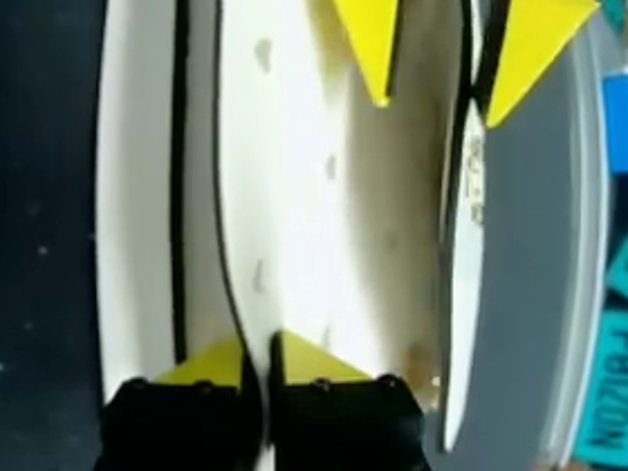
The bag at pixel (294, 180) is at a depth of 12.7 centimeters.
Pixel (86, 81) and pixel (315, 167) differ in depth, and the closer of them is pixel (86, 81).
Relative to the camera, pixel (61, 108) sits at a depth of 11.0 centimeters.
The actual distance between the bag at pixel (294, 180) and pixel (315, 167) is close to 1.0 centimeters.
